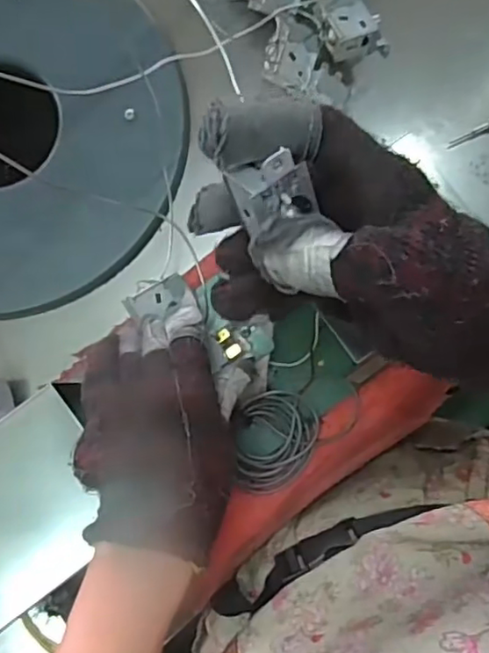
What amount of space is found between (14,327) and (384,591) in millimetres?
369

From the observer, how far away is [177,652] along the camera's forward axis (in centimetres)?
45.3

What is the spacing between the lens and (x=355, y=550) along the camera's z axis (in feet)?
1.144

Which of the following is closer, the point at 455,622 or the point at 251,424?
the point at 455,622

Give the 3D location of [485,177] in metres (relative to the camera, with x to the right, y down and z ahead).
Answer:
(0.200, -0.124, 0.498)

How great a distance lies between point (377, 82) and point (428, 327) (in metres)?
0.706

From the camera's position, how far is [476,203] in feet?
1.658

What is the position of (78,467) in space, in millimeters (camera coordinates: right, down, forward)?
(-95, 81, 351)

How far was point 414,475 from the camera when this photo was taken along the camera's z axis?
0.420 meters

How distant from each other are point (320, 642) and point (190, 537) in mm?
88

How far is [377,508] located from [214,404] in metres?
0.131

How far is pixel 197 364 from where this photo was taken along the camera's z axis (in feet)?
1.225

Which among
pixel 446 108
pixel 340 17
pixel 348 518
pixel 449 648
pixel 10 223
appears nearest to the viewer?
pixel 449 648

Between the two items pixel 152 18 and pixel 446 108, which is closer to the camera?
pixel 152 18

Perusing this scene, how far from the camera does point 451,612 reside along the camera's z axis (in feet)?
0.797

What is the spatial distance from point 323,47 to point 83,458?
35.5cm

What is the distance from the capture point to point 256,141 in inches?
9.91

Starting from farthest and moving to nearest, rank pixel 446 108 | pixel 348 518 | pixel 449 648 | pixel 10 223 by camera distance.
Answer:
pixel 446 108 > pixel 10 223 > pixel 348 518 > pixel 449 648

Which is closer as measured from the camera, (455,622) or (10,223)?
(455,622)

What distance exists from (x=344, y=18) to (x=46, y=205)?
0.280 m

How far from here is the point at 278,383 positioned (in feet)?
1.548

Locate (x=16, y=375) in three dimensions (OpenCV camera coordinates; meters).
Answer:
(-0.188, 0.041, 0.507)

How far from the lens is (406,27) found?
791 millimetres
